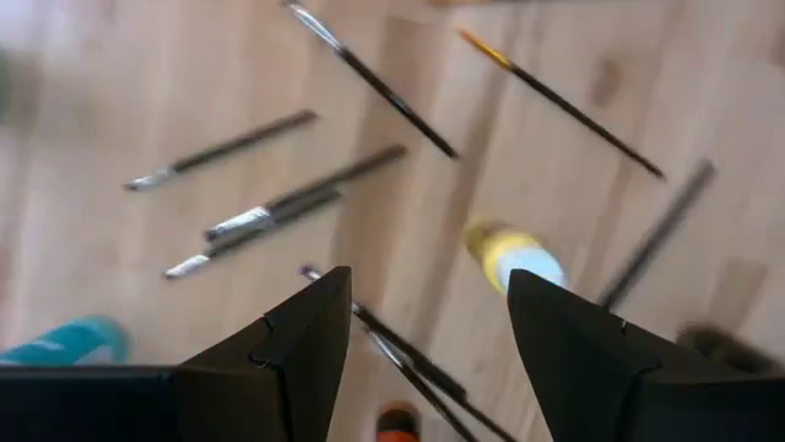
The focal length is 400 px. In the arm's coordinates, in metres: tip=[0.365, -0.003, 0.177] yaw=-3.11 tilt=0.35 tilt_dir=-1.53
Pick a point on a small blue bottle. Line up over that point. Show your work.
Small blue bottle: pixel (88, 341)
Going straight down, the gripper lands at: (412, 252)
Error right in the picture: about -0.217 m
Error up in the picture: about -0.058 m
Picture right, in the arm's axes = (cos(yaw), sin(yaw)) = (cos(-3.11), sin(-3.11)) = (-1.000, -0.032)
Picture up, in the arm's axes = (-sin(yaw), cos(yaw)) = (0.032, -1.000)
Move = error right * picture right + error up * picture up = -0.217 * (-1.000, -0.032) + (-0.058) * (0.032, -1.000) = (0.215, 0.065) m
Target = tip + move = (0.365, -0.003) + (0.215, 0.065) = (0.580, 0.062) m
Length of the move = sqrt(0.215^2 + 0.065^2) = 0.225 m
Lined up before moving (within 0.02 m)? 0.225 >= 0.02, so no
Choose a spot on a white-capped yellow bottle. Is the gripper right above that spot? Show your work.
White-capped yellow bottle: pixel (505, 249)
Going straight down, the gripper lands at: (412, 252)
Error right in the picture: about 0.044 m
Error up in the picture: about 0.007 m
Picture right, in the arm's axes = (cos(yaw), sin(yaw)) = (cos(-3.11), sin(-3.11)) = (-1.000, -0.032)
Picture up, in the arm's axes = (-sin(yaw), cos(yaw)) = (0.032, -1.000)
Move = error right * picture right + error up * picture up = 0.044 * (-1.000, -0.032) + 0.007 * (0.032, -1.000) = (-0.044, -0.008) m
Target = tip + move = (0.365, -0.003) + (-0.044, -0.008) = (0.321, -0.011) m
Length of the move = sqrt((-0.044)^2 + (-0.008)^2) = 0.045 m
Lined up (within 0.02 m)? 0.045 >= 0.02, so no
